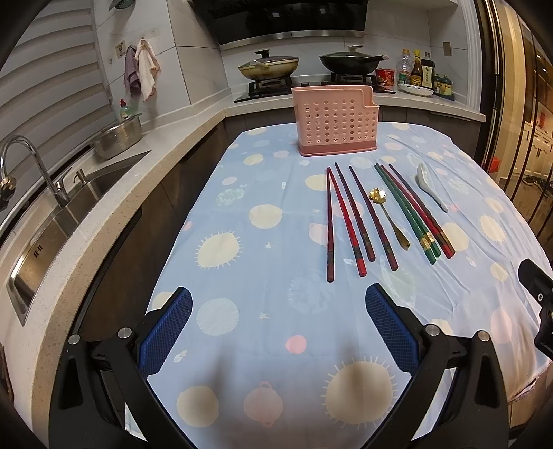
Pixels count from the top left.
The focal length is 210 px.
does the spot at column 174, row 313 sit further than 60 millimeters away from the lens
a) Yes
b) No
a)
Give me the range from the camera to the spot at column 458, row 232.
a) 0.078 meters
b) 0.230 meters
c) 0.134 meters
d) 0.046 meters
b)
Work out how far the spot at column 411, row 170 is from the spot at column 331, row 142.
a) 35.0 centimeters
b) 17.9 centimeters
b)
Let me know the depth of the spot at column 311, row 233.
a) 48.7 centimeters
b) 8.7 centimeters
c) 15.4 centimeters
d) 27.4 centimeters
d)
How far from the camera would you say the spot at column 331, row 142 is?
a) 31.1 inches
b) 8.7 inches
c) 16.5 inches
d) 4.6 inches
c)
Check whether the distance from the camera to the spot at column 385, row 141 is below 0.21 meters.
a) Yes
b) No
b)
